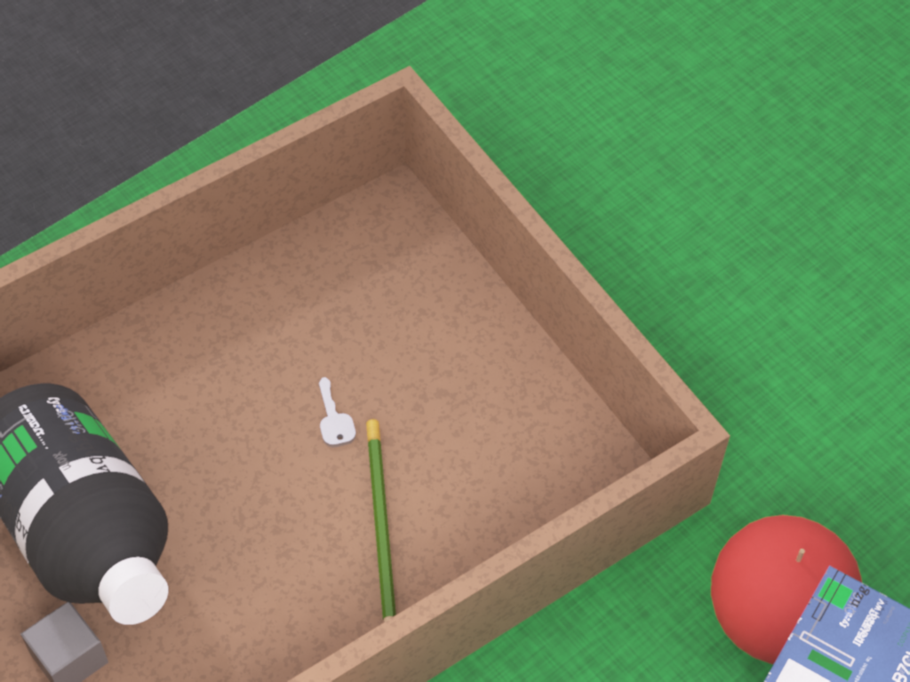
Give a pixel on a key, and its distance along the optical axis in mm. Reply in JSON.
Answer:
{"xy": [335, 421], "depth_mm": 986}

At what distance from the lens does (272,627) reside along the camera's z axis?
36.30 inches

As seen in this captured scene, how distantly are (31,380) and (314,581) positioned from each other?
20.6 centimetres

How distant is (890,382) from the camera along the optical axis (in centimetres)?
101.3

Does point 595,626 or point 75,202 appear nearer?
point 595,626

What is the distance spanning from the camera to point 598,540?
905 millimetres

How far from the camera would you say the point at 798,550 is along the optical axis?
2.874ft

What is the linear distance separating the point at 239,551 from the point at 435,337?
172mm

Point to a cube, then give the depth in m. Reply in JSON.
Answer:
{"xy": [65, 646], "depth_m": 0.884}

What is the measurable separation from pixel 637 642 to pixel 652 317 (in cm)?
20.5

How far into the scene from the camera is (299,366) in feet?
3.311

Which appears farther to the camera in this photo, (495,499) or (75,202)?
(75,202)

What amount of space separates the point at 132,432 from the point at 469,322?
203 millimetres

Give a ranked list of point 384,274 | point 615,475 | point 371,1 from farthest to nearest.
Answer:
1. point 371,1
2. point 384,274
3. point 615,475

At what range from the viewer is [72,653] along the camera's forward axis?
882 millimetres

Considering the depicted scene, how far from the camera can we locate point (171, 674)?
907 mm

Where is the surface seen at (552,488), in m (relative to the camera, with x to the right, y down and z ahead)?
(0.053, 0.081, 0.969)

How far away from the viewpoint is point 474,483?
3.182 feet

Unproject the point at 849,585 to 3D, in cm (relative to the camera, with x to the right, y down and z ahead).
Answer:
(17.0, 10.6, 76.3)
